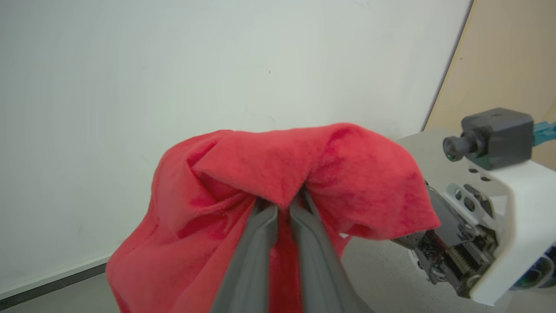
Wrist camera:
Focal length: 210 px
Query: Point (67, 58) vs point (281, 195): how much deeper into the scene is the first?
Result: Approximately 32.9 centimetres.
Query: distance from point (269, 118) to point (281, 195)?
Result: Approximately 72.4 centimetres.
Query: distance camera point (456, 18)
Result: Approximately 118.8 centimetres.
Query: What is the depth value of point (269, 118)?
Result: Approximately 79.0 centimetres.
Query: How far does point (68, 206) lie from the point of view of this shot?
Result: Approximately 52.6 centimetres.
